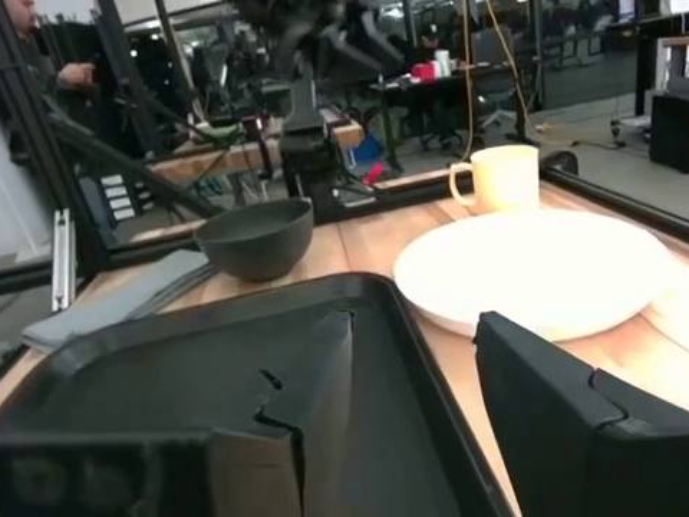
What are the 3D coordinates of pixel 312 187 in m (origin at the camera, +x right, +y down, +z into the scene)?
(-0.049, -0.111, 0.739)

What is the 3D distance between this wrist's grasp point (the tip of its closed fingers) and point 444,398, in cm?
21.4

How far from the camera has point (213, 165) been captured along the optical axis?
1730mm

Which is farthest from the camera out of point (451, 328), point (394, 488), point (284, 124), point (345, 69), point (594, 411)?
point (284, 124)

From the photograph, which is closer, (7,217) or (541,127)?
(7,217)

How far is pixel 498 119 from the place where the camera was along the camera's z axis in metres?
4.837

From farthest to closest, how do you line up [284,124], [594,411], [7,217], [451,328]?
[7,217] > [284,124] > [451,328] > [594,411]

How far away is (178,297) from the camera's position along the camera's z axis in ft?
1.971

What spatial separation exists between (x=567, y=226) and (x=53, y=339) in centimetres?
59.0

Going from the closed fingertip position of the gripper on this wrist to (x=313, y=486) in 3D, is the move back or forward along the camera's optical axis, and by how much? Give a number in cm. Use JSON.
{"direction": "back", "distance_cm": 4.1}

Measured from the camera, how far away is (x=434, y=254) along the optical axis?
534 mm

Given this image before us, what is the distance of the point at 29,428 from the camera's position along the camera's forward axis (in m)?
0.406

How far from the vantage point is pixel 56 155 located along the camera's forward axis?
0.682 meters

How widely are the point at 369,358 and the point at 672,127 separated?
3.693 meters

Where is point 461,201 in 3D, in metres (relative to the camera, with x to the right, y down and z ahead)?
(0.182, -0.088, 0.711)

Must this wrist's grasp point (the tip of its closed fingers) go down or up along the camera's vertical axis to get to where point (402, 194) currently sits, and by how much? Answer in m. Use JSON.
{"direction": "up", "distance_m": 0.124}

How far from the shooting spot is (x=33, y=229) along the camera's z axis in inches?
152.32

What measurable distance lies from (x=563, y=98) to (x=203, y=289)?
5.499 metres

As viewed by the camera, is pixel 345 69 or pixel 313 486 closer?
pixel 313 486

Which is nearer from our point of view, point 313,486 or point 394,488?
point 313,486

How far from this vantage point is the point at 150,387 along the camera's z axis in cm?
42.7

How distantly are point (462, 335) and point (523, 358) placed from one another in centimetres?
33.3

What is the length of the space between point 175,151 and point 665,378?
190.7 centimetres

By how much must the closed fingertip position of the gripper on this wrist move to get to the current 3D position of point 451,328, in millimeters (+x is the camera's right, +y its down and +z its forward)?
(75, 43, 295)

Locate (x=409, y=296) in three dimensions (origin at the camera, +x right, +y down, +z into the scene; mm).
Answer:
(63, 36, 442)

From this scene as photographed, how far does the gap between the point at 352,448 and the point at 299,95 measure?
1.709ft

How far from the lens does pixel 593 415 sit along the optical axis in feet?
0.196
